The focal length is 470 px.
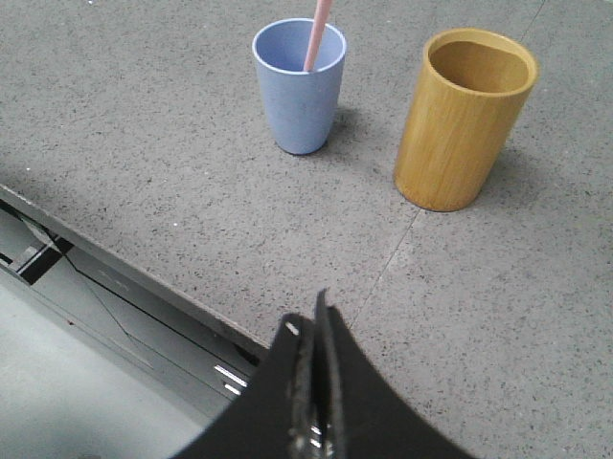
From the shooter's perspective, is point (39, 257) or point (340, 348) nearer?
point (340, 348)

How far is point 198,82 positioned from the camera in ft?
1.743

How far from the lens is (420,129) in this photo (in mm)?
367

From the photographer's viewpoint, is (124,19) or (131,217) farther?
(124,19)

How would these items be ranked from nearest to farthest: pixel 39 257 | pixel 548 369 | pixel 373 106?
pixel 548 369 → pixel 373 106 → pixel 39 257

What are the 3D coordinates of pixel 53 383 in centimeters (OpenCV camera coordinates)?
(-60.3, 39.9, 114.6)

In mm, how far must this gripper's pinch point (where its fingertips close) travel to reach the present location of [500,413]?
264

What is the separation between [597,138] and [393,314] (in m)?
0.297

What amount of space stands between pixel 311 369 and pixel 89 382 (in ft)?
4.040

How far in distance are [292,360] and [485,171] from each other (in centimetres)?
34.5

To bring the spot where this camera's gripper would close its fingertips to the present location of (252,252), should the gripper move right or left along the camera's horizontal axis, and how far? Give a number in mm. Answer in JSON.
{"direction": "left", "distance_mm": 46}

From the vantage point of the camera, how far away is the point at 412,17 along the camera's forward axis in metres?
0.610

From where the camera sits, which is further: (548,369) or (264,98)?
(264,98)

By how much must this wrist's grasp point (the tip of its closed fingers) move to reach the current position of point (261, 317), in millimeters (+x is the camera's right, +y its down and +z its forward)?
(-36, 45, 246)

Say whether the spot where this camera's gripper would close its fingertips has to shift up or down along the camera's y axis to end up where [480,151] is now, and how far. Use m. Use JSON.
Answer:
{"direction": "up", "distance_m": 0.083}

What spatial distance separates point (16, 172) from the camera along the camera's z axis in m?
0.451

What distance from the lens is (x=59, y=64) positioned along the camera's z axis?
55.0 cm

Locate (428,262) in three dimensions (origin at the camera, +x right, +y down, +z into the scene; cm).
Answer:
(10.4, 3.7, 39.2)

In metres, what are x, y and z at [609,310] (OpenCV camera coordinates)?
(0.236, 0.071, 0.367)

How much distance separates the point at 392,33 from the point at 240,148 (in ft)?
0.862

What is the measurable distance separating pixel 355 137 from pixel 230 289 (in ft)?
0.676

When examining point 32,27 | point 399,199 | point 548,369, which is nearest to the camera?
point 548,369

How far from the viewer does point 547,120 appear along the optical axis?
496 mm

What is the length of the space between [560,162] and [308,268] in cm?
27.2

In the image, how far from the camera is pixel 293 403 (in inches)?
2.97

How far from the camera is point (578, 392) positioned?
0.330 metres

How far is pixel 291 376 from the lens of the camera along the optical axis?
0.084 meters
